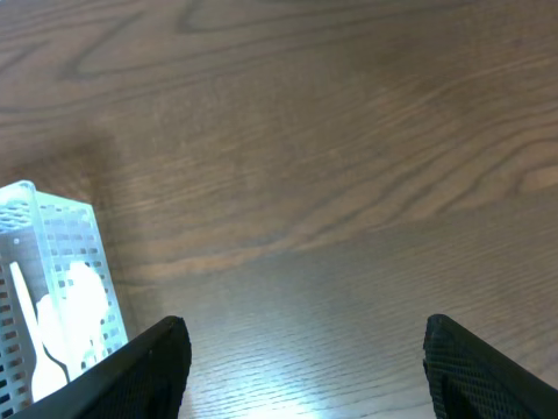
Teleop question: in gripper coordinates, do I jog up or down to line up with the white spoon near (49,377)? Move down.
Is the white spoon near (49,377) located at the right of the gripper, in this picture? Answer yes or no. no
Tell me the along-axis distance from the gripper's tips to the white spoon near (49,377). The white spoon near (49,377): 19.4 cm.
